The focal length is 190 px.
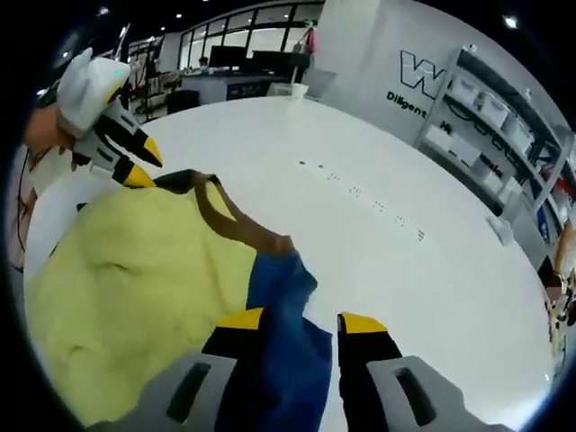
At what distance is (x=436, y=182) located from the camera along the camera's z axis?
44.8 cm

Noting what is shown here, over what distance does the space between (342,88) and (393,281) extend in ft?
8.196

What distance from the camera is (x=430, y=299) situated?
180mm

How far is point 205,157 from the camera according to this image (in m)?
0.275

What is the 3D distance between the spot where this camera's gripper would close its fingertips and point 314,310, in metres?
0.032

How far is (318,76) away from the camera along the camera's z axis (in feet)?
5.424

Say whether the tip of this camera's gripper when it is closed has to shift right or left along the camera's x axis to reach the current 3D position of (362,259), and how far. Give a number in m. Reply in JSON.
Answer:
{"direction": "right", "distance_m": 0.059}

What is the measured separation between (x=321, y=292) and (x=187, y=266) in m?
0.124

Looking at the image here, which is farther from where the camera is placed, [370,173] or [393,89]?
[393,89]

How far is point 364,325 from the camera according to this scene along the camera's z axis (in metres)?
0.085

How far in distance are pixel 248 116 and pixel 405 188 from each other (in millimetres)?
436

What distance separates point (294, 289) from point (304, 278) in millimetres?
14

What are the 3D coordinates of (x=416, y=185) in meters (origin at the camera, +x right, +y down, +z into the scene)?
(0.274, -0.092, 0.379)

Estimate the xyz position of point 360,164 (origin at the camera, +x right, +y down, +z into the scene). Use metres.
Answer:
(0.128, -0.128, 0.370)

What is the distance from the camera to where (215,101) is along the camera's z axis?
1619mm

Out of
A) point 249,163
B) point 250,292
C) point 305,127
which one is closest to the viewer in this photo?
point 250,292

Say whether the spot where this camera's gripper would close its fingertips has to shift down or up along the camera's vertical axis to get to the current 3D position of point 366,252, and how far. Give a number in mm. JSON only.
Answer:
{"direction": "up", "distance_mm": 24}

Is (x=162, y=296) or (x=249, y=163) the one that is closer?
(x=162, y=296)

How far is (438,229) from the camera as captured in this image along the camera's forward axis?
282mm

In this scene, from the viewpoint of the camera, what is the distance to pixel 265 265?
157 millimetres

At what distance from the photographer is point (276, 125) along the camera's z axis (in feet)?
1.400

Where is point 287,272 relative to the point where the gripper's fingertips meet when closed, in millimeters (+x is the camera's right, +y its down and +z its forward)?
(-21, -17, 25)

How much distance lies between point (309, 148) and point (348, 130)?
249mm

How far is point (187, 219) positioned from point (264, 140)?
244 mm

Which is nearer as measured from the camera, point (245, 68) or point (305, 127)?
point (305, 127)

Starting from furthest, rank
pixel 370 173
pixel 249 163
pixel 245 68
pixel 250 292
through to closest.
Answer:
pixel 245 68, pixel 370 173, pixel 249 163, pixel 250 292

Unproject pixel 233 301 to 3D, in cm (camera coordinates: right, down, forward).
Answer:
(-5.1, 6.0, 13.5)
